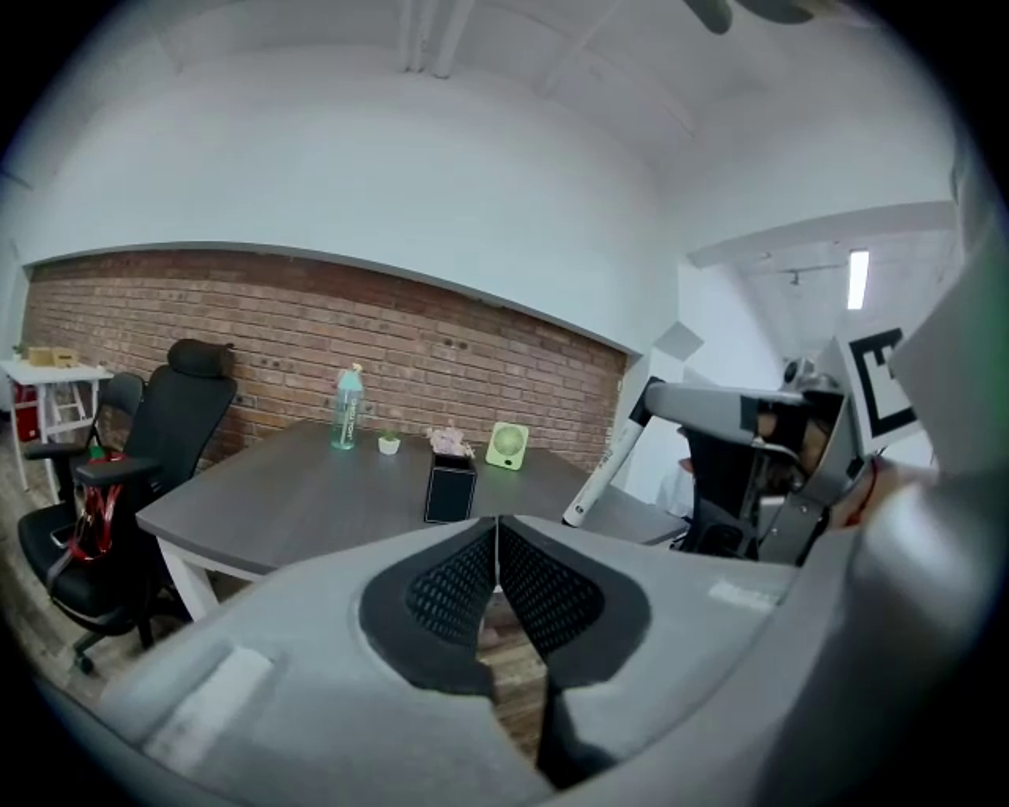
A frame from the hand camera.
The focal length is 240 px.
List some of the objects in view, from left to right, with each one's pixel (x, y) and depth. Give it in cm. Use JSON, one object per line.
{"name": "teal water bottle", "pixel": [350, 390], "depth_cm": 67.8}
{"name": "small potted plant", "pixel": [388, 442], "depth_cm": 74.5}
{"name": "black box", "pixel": [451, 478], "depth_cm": 44.1}
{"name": "green square fan", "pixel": [506, 448], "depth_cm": 89.1}

